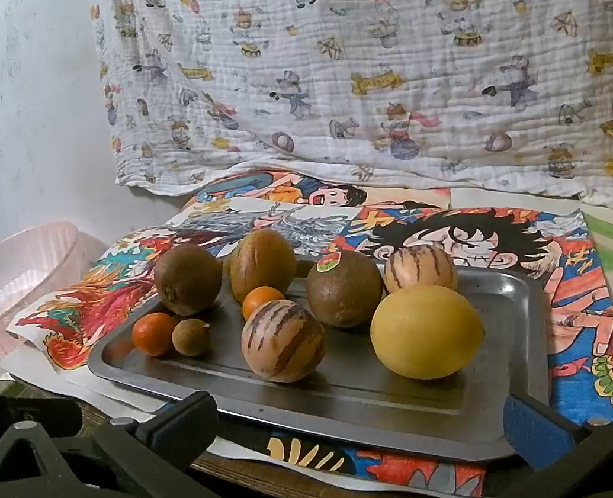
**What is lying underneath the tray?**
The tray rests on brightly coloured sheets printed with cartoon pictures.

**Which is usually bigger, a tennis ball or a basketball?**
A basketball

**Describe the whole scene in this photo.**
Several round fruits, in brown, orange, yellow and striped cream, sit together on a metal tray. Colourful cartoon prints lie under and behind the tray, and a white cloth with small printed figures hangs at the back. Dark gripper parts show at the bottom corners, and a pale pink container is at the left edge.

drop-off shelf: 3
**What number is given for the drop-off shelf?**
The drop-off shelf number is 3.

**Please compare the stickered brown kiwi at (x=345, y=287) and the greenish-brown fruit at (x=262, y=263) and say which is nearer to the camera. Reply in plain English.**
Depth-wise, of the stickered brown kiwi at (x=345, y=287) and the greenish-brown fruit at (x=262, y=263), the nearer is the stickered brown kiwi.

